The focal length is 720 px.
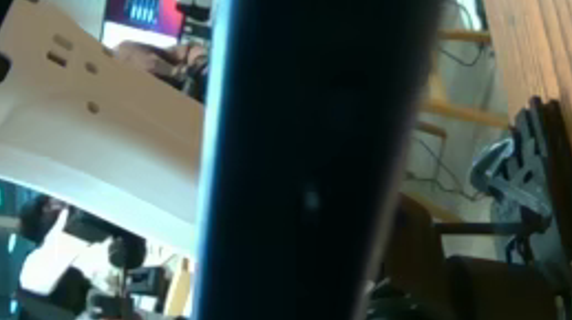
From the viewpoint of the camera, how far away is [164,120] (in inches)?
11.30

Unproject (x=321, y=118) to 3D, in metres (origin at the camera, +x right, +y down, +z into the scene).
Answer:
(0.002, -0.002, 0.040)

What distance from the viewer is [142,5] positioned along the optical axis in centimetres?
341.2

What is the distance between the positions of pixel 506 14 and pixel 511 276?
0.271 metres

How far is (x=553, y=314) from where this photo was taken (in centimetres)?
39.3

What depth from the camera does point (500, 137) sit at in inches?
20.10

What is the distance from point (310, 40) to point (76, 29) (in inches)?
10.22

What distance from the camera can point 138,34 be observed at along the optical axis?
3443mm

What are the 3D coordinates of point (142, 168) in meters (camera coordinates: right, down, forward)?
(-0.056, 0.003, 0.280)

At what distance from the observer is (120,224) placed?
29.8 cm

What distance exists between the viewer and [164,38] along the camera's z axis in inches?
132.72

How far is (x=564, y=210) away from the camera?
0.436 meters

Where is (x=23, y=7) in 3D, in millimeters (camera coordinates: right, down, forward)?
(-98, -57, 266)

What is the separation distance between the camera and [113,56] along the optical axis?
288 millimetres

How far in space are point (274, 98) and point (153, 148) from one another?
24.4cm
